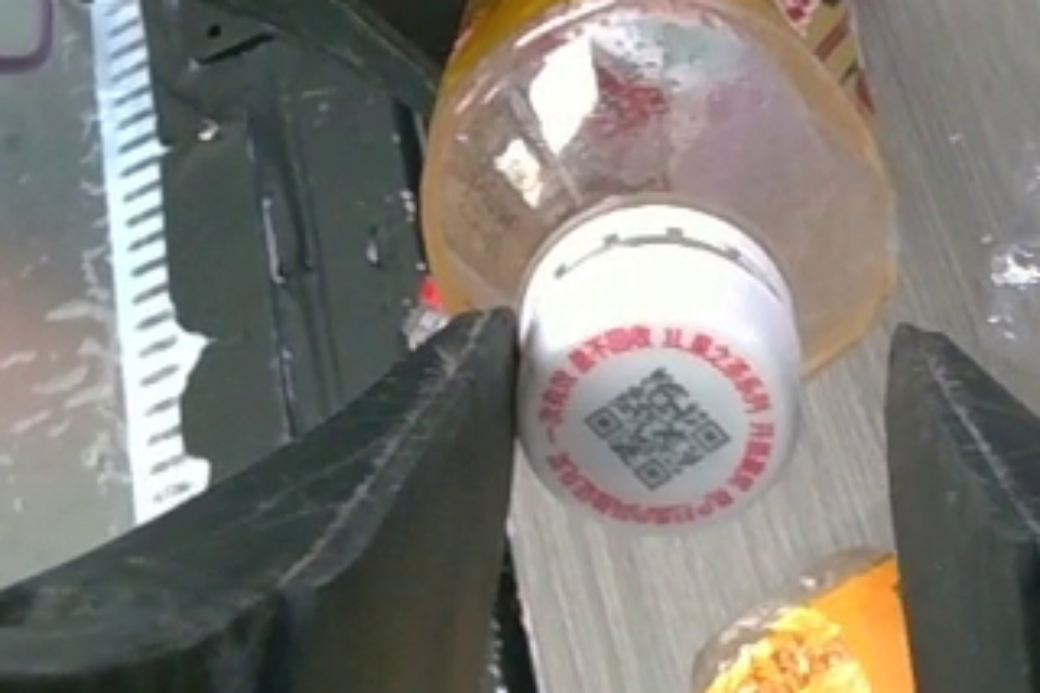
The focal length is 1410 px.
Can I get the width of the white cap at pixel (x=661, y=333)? 1.1 inches
